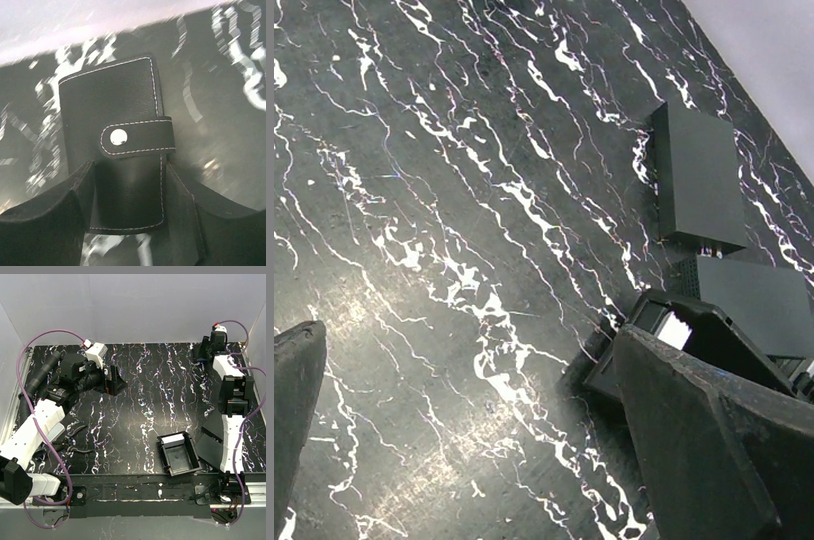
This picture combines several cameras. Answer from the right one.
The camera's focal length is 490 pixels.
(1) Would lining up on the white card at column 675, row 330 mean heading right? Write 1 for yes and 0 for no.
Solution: 1
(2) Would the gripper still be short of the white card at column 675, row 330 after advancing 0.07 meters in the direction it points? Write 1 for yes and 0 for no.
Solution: 1
